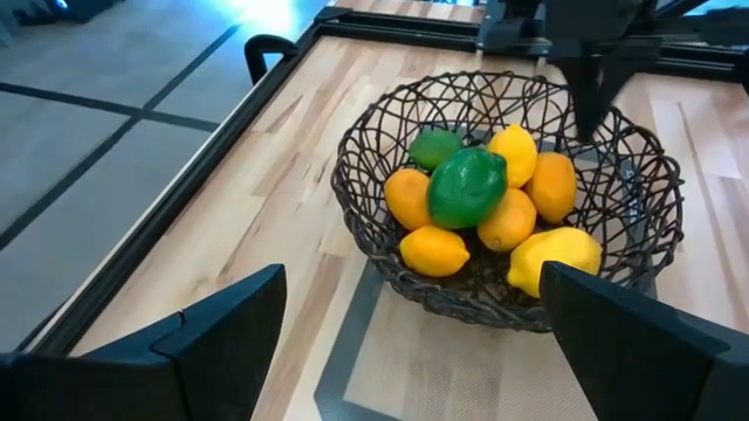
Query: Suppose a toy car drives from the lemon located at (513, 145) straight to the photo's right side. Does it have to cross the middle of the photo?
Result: No.
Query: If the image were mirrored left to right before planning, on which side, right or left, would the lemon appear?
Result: Left.
